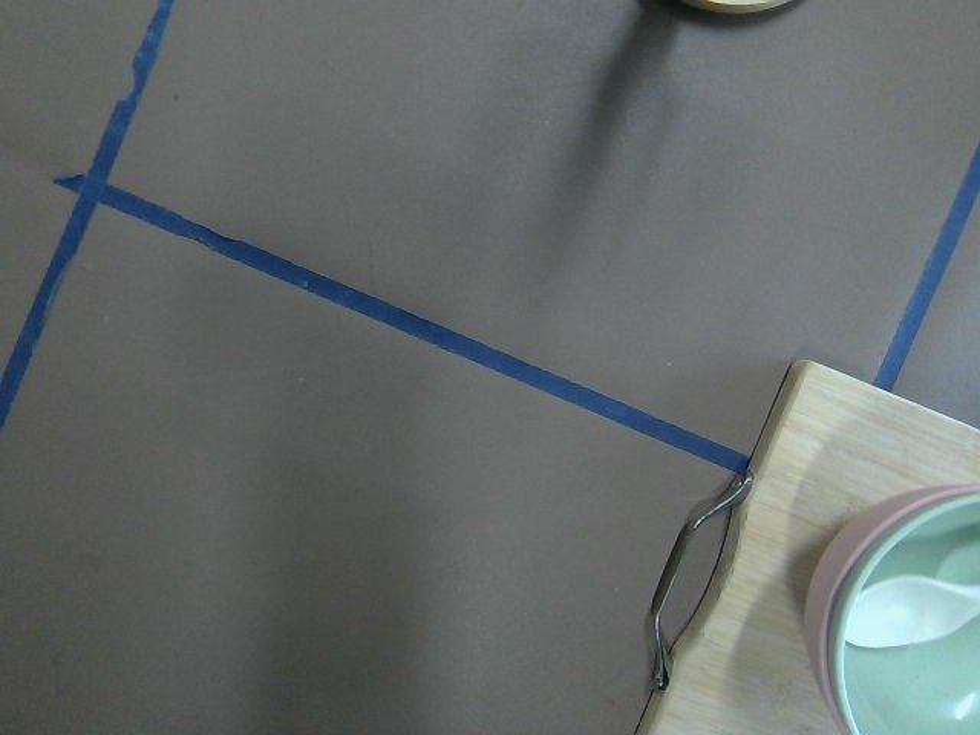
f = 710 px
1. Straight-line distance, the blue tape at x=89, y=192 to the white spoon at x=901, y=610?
42.7 centimetres.
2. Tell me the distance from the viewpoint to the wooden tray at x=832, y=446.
34.3 centimetres.
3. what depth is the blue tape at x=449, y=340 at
35.2 centimetres.
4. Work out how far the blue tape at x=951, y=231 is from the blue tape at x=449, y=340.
26.0 centimetres.
